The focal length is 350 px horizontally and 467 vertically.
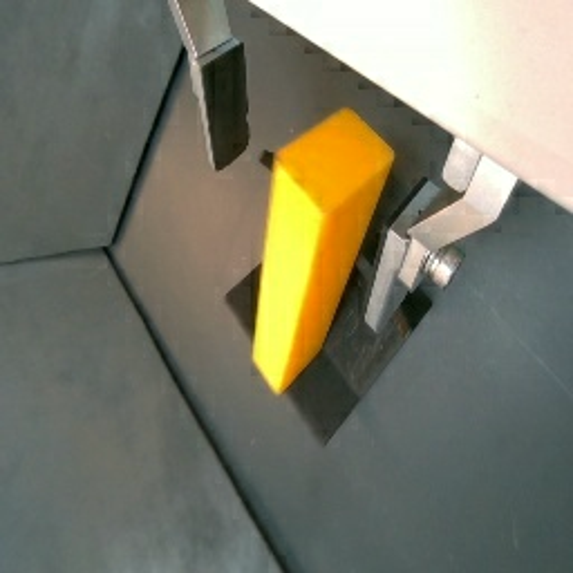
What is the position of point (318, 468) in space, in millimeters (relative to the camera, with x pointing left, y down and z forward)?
(-34, 119, 303)

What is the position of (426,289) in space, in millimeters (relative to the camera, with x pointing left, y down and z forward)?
(-103, 2, 246)

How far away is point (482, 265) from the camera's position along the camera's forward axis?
8.94 inches

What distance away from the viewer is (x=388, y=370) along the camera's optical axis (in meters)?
0.27

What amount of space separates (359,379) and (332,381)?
0.068 feet

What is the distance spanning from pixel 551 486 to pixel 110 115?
43.5 cm

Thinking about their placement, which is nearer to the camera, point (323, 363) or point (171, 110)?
point (323, 363)

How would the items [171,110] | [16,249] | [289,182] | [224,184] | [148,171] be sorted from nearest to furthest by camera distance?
1. [289,182]
2. [224,184]
3. [171,110]
4. [148,171]
5. [16,249]

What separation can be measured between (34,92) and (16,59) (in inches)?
0.93

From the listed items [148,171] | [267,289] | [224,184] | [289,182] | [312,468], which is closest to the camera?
[289,182]

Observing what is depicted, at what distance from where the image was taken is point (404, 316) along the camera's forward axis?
0.19 metres

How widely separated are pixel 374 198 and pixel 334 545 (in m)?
0.24

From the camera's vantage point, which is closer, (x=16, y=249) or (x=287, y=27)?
(x=287, y=27)

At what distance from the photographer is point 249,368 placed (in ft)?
1.09

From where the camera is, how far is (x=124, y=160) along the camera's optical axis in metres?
0.38

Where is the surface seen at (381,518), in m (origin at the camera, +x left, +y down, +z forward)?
(-0.081, 0.139, 0.277)

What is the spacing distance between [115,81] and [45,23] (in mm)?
65

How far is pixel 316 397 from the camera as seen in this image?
0.27m

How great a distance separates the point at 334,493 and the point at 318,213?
22.3cm

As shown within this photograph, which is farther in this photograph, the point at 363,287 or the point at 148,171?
the point at 148,171

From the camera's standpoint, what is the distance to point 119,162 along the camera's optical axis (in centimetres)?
37.8

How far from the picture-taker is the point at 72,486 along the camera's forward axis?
13.37 inches

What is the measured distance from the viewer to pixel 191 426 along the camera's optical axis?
0.36 metres
